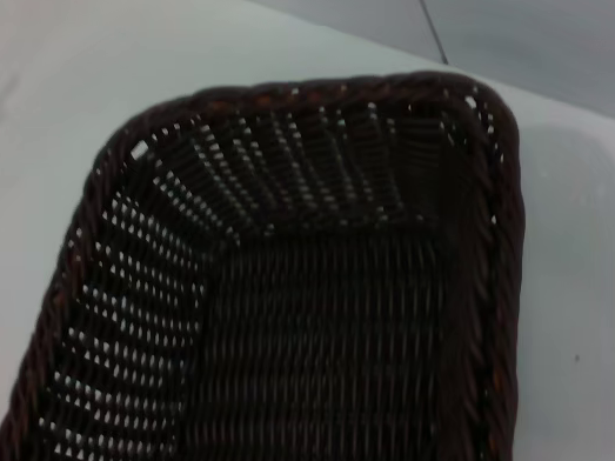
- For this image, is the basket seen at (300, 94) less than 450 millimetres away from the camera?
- Yes.
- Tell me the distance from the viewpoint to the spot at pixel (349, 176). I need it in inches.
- About 14.1 inches.
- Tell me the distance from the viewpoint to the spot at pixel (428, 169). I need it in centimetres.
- 33.6 centimetres, roughly.
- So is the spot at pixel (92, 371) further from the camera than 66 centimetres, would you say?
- No.
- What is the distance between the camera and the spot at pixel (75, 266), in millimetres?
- Close to 338 millimetres.
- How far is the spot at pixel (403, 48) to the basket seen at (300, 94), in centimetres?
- About 13.3 centimetres apart.
